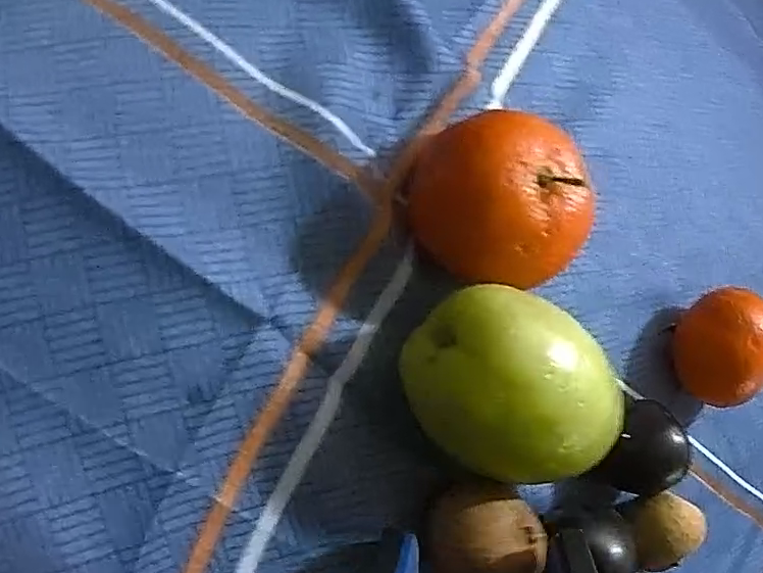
- For the green fruit at (507, 384) to end up horizontally centred in the image, which way sideways does it need to move?
(a) left (b) right
- (a)
- Is the green fruit at (507, 384) narrow enough for fingers limited to a 9cm opening?
(a) Yes (b) No
- (a)
